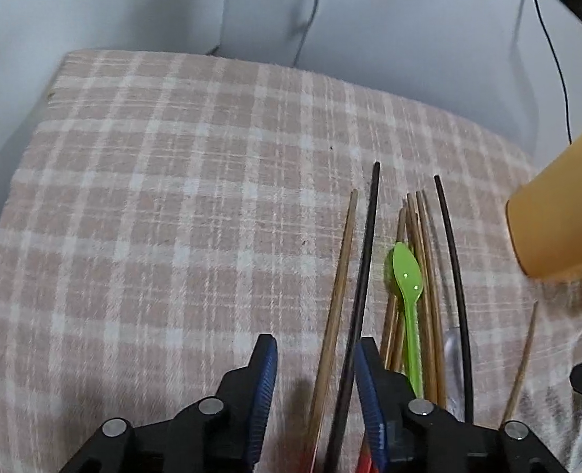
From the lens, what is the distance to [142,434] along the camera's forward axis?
64 millimetres

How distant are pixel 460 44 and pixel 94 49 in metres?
0.416

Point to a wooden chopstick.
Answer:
(332,342)

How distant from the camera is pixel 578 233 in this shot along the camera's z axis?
18.1 centimetres

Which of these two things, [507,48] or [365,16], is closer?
[507,48]

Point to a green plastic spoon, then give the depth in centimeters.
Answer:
(407, 283), 19.7 centimeters

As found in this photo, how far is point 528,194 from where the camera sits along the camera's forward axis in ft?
0.740

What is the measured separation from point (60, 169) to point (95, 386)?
0.149 m

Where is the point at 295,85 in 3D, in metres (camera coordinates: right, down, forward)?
(0.003, -0.134, 0.264)

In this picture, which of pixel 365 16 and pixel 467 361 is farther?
pixel 365 16

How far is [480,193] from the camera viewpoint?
0.270m

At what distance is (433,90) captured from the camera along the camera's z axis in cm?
38.9

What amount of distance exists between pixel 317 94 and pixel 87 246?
0.217 meters

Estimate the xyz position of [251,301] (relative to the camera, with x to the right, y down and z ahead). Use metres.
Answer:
(-0.023, 0.037, 0.183)

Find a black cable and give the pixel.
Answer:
[548,38]

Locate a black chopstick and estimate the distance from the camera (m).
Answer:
(358,300), 0.195 m

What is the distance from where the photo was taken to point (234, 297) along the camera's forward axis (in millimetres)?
182

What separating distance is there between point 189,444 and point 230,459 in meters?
0.010

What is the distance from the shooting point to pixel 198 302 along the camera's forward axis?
0.176 metres

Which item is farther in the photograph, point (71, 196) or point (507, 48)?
point (507, 48)

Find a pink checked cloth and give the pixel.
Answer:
(155, 248)

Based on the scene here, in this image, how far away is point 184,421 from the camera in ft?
0.220
